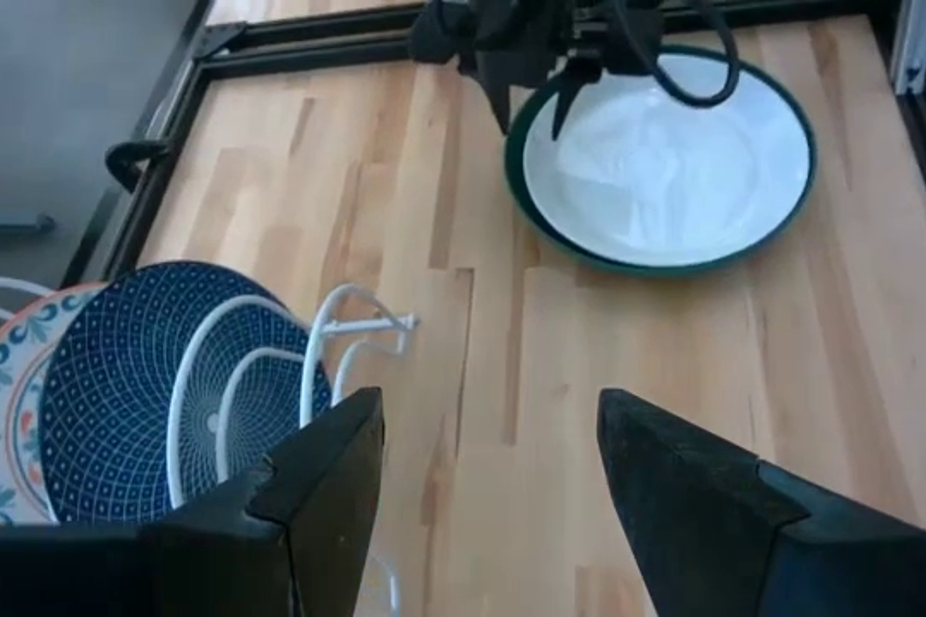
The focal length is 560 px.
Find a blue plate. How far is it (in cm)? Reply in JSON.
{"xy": [131, 331], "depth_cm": 31.9}
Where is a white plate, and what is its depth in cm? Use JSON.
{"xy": [667, 180], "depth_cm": 47.5}
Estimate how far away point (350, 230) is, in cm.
53.5
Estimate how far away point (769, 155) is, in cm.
45.4
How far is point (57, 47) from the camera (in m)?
2.357
